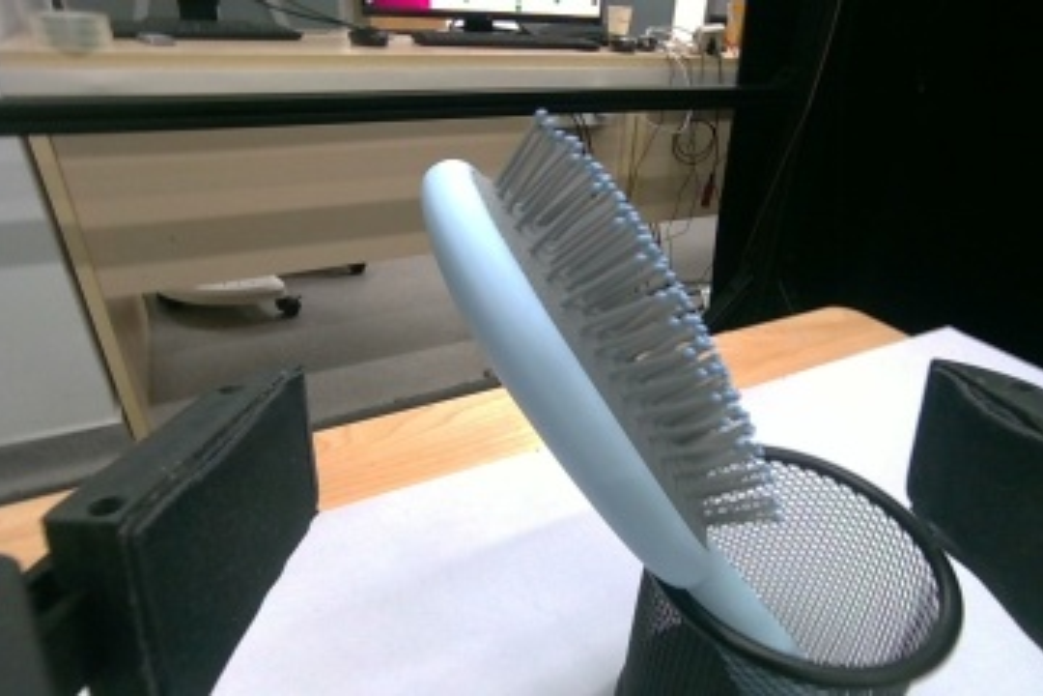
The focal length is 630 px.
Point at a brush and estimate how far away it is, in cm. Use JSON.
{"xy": [572, 300], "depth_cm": 12.2}
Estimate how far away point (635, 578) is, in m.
0.290
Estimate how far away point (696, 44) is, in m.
1.579
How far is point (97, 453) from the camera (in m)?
1.233
